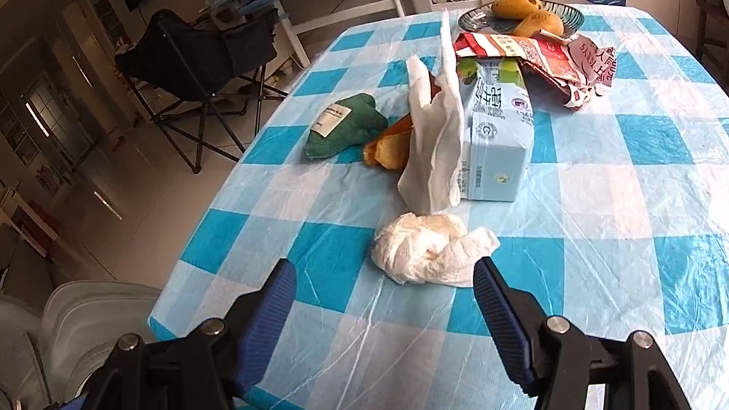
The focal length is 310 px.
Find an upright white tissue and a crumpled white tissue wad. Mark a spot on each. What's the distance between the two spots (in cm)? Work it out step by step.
Upright white tissue: pixel (436, 149), depth: about 15.5 cm
Crumpled white tissue wad: pixel (430, 245), depth: about 14.9 cm
Gap across the image: about 4.8 cm
Depth gap = 15.5 - 14.9 = 0.6 cm
Straight-line distance = sqrt(gap across the image^2 + depth gap^2) = sqrt(4.8^2 + 0.6^2) = 4.8 cm
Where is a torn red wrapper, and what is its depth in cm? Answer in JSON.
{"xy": [553, 58], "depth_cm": 21.5}
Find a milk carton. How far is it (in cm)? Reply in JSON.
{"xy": [496, 145], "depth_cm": 14.4}
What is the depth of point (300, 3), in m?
1.404
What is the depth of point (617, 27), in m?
0.270
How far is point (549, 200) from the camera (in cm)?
16.3
